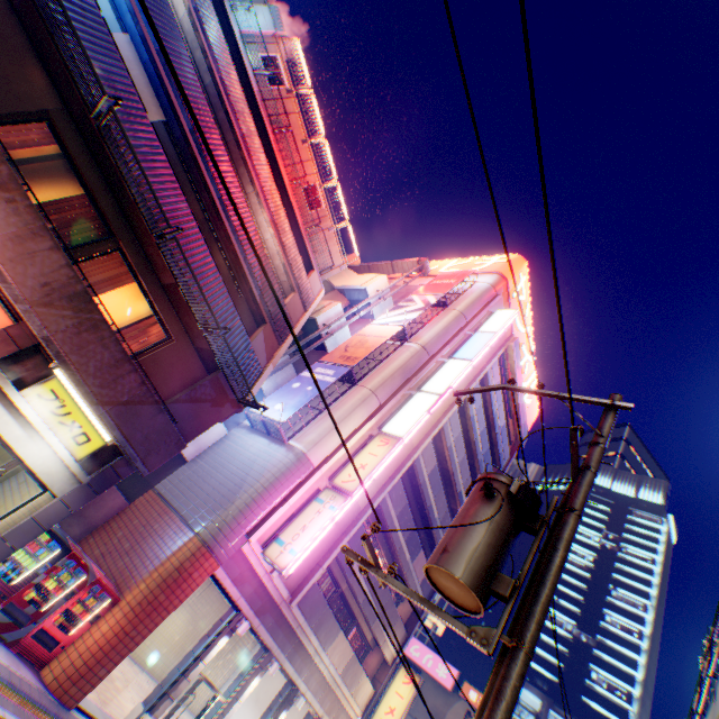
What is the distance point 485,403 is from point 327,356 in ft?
47.3

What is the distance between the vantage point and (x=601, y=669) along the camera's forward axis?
4575cm

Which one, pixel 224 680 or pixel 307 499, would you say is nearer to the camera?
pixel 307 499

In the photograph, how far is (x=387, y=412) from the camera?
1767 centimetres

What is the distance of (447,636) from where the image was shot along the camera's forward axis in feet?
175

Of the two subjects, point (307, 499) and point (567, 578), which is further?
point (567, 578)

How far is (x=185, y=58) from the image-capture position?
37.6ft

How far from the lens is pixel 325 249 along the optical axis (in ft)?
71.3

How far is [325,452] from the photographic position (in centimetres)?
1491

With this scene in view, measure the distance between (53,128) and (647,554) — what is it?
78446 mm

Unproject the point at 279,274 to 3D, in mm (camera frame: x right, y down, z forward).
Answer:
(-3872, -4088, 17328)

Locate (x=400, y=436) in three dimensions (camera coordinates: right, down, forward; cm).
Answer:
(183, 343, 1603)

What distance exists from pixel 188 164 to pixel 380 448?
42.2ft

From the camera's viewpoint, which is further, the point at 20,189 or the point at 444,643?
the point at 444,643

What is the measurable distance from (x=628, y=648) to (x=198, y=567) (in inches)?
2430

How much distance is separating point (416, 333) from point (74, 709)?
754 inches

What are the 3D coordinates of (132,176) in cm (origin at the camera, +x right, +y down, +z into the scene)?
(-503, -403, 794)

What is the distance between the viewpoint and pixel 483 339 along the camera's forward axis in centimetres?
2170

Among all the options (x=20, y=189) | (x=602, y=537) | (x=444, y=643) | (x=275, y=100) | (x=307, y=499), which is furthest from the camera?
(x=602, y=537)

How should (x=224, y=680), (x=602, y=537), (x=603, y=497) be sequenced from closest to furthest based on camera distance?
(x=224, y=680) < (x=602, y=537) < (x=603, y=497)

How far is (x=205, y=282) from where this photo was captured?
1029cm

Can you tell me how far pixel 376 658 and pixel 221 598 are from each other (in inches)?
376

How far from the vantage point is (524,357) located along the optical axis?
98.6ft
